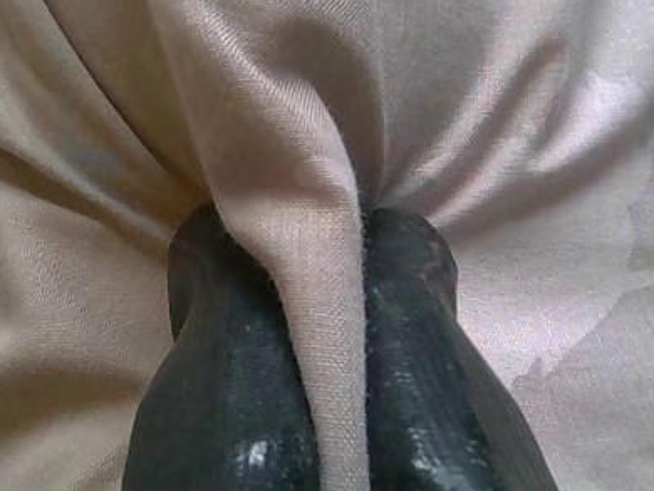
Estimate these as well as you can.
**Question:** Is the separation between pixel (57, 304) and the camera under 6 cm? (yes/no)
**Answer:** no

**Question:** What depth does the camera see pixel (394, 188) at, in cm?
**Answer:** 8.9 cm

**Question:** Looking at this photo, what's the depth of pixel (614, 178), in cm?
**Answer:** 11.1 cm

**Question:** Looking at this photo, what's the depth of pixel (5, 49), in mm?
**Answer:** 107 mm

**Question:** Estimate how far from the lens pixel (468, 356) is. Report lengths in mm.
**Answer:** 63 mm

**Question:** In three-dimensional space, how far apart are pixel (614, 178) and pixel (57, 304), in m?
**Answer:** 0.089 m

